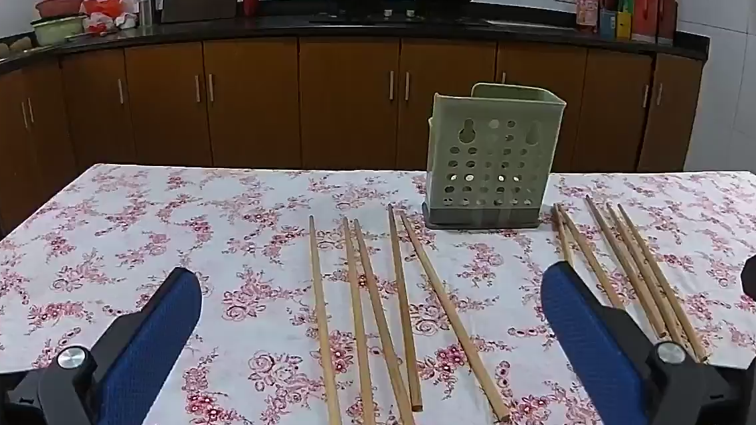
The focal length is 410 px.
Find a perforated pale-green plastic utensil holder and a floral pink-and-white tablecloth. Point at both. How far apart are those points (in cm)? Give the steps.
Perforated pale-green plastic utensil holder: pixel (489, 162), depth ≈ 39.2 cm
Floral pink-and-white tablecloth: pixel (141, 225), depth ≈ 39.0 cm
Difference across the image ≈ 37.3 cm
Depth difference = 39.2 - 39.0 = 0.2 cm
Straight-line distance = sqrt(difference across the image^2 + depth difference^2) = sqrt(37.3^2 + 0.2^2) = 37.3 cm
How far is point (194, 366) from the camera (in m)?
0.230
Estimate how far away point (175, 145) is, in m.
1.566
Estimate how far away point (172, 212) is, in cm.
42.2
